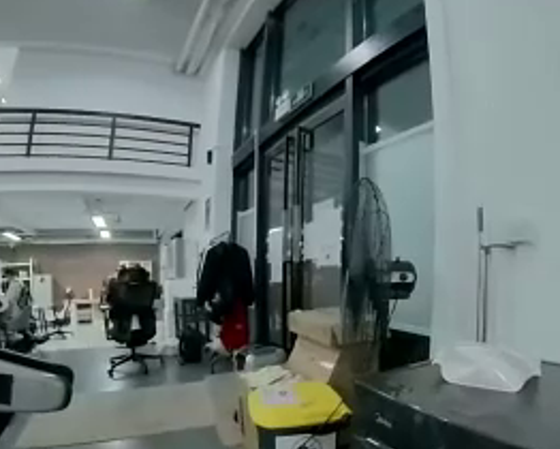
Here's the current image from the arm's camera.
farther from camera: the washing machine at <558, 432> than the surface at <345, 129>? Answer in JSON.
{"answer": false}
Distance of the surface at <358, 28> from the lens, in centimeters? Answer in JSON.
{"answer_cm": 264.4}
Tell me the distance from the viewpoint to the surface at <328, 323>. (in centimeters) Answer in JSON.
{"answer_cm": 165.6}
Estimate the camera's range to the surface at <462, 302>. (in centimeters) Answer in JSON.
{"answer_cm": 110.5}
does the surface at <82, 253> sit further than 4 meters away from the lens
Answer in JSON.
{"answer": true}
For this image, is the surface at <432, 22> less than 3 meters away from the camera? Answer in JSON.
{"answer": true}
